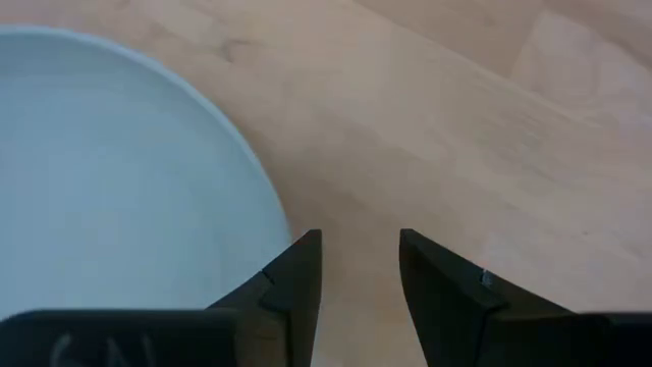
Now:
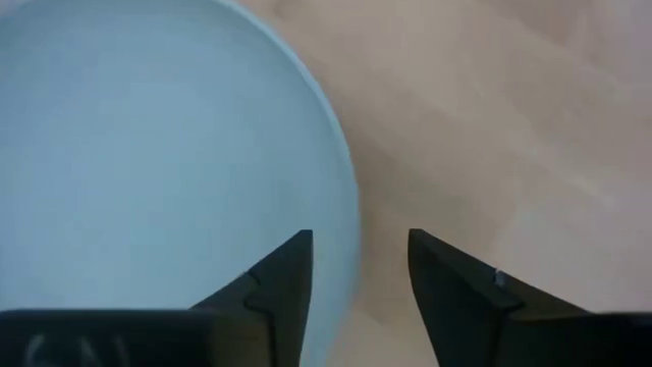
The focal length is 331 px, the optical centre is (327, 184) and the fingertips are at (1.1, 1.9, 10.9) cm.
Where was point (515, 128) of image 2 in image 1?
[468, 159]
